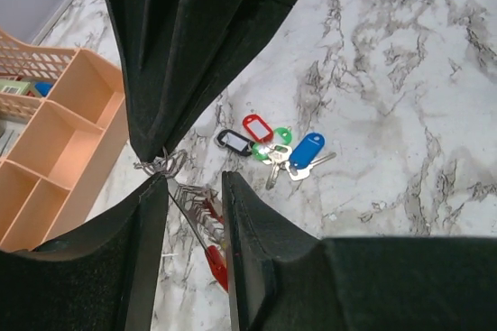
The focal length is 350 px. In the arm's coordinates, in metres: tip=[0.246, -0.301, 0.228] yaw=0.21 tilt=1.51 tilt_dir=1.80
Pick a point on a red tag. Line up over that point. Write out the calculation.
Red tag: pixel (253, 124)
Where the gripper would land: (272, 289)
Offset right in the picture ~ 0.000 m
Offset up in the picture ~ 0.178 m
Picture right, in the arm's axes = (cos(yaw), sin(yaw)) = (cos(0.21), sin(0.21)) = (0.978, 0.208)
Picture up, in the arm's axes = (-sin(yaw), cos(yaw)) = (-0.208, 0.978)
Move = offset right * picture right + offset up * picture up = 0.000 * (0.978, 0.208) + 0.178 * (-0.208, 0.978) = (-0.037, 0.174) m
Goal = tip + move = (0.246, -0.301) + (-0.037, 0.174) = (0.209, -0.127) m
Distance to move = sqrt((-0.037)**2 + 0.174**2) = 0.178 m
Lined up before the move (within 0.02 m)? 0.178 >= 0.02, so no
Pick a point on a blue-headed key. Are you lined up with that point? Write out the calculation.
Blue-headed key: pixel (305, 152)
Where the gripper would land: (272, 289)
Offset right in the picture ~ 0.050 m
Offset up in the picture ~ 0.130 m
Picture right, in the arm's axes = (cos(yaw), sin(yaw)) = (cos(0.21), sin(0.21)) = (0.978, 0.208)
Picture up, in the arm's axes = (-sin(yaw), cos(yaw)) = (-0.208, 0.978)
Move = offset right * picture right + offset up * picture up = 0.050 * (0.978, 0.208) + 0.130 * (-0.208, 0.978) = (0.022, 0.138) m
Goal = tip + move = (0.246, -0.301) + (0.022, 0.138) = (0.268, -0.163) m
Distance to move = sqrt(0.022**2 + 0.138**2) = 0.140 m
Lined up (within 0.02 m)? 0.140 >= 0.02, so no
